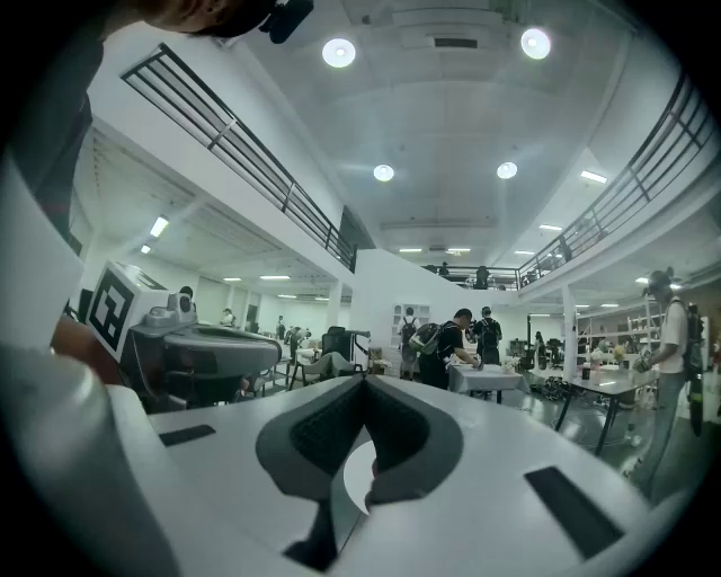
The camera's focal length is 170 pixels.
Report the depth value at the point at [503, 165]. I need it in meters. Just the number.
3.24
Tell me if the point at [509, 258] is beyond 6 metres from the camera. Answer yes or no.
Yes
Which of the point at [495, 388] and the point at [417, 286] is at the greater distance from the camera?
point at [417, 286]
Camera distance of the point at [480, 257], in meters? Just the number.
9.48
